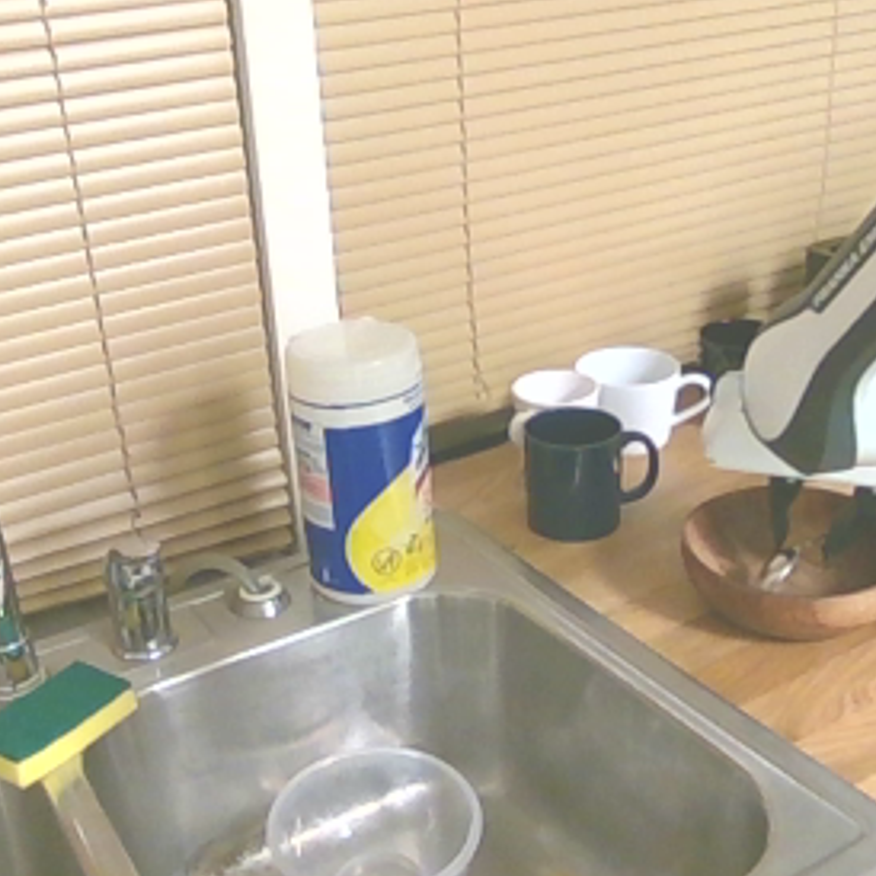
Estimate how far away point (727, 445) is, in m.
0.90
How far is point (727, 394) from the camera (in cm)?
88.2
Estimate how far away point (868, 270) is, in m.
0.63
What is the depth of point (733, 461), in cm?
90.9
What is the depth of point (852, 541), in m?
0.96
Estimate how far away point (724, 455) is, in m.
0.91
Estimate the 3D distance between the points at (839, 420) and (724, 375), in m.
0.19
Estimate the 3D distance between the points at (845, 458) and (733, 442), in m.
0.19
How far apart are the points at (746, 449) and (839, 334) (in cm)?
25.4
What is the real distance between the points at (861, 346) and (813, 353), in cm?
3.8
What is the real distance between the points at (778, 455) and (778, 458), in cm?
0.4
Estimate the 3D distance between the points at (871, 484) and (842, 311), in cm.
29.4
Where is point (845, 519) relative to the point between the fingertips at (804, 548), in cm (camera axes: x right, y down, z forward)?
2.0, -2.5, -3.5
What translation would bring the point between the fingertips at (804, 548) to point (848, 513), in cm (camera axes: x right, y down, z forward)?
2.0, -3.0, -4.2
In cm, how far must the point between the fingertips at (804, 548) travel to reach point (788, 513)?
5.8
